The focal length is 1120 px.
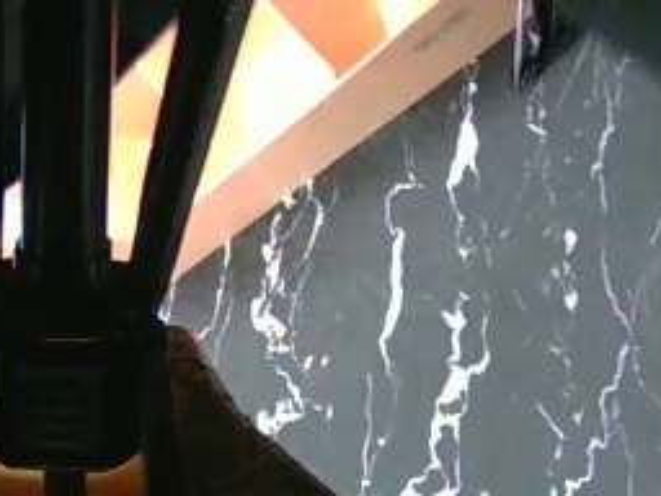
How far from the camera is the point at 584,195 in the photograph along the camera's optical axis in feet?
1.414

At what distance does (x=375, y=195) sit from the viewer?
52.1 centimetres

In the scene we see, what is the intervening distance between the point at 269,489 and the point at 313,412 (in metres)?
0.445

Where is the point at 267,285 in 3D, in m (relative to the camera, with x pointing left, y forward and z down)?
(0.034, 0.573, 0.019)

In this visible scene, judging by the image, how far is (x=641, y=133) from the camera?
0.417 metres

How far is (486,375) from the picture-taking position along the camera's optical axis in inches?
17.87

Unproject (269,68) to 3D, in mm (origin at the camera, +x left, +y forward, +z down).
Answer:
(31, 544, -87)

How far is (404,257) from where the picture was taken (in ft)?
1.644

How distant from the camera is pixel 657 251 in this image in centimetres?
40.6

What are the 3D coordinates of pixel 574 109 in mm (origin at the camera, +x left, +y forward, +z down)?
(-89, 441, -52)

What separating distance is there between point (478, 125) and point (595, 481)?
0.150 metres

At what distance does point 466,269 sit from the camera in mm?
472

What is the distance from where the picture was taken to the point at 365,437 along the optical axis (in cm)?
50.1

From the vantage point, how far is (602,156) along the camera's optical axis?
42.8 cm
